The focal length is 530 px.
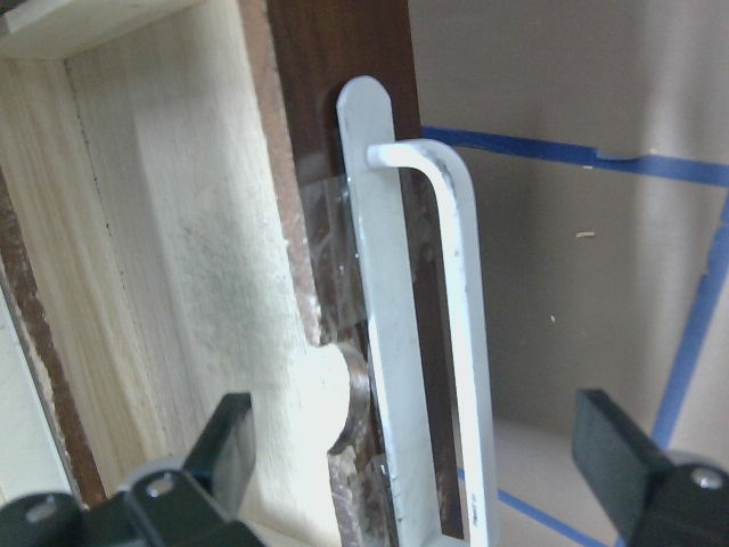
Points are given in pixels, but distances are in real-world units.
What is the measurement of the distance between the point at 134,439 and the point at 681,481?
1.009 feet

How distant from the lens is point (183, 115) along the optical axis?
260mm

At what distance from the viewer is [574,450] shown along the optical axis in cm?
14.2

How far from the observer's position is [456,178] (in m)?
0.140

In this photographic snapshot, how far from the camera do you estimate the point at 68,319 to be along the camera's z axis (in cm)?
27.4

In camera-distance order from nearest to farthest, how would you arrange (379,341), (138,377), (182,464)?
(182,464) < (379,341) < (138,377)

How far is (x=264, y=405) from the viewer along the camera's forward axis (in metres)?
0.299

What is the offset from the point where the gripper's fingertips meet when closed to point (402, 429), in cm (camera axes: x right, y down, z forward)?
(-0.1, 1.5, 2.3)

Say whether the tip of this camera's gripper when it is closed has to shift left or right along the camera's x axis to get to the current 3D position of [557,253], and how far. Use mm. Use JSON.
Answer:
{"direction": "right", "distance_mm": 89}

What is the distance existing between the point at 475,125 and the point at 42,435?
27.6 centimetres

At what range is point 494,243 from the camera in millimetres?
313

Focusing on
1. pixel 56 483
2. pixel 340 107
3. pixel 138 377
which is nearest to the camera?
pixel 340 107

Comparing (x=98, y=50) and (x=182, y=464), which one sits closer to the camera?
(x=182, y=464)

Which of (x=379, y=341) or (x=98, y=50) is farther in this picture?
(x=98, y=50)

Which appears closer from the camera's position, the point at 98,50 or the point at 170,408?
the point at 98,50

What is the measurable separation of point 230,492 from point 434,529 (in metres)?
0.108

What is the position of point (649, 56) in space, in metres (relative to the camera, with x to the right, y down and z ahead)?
(0.123, -0.096, 0.236)

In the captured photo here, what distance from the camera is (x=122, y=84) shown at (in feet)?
0.908

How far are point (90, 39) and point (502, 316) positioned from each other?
26.9 centimetres

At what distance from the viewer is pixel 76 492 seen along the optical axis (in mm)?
267

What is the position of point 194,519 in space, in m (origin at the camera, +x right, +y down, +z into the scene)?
(-0.029, 0.040, 0.086)

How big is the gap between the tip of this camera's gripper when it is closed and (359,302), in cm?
3.4

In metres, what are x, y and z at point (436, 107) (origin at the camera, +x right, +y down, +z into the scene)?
(0.037, -0.095, 0.310)

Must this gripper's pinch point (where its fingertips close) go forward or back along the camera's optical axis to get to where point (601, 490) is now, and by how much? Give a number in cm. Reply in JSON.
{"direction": "back", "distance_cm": 3.5}

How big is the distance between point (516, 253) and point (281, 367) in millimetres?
146

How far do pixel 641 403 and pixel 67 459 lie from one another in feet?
0.982

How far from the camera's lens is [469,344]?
149 mm
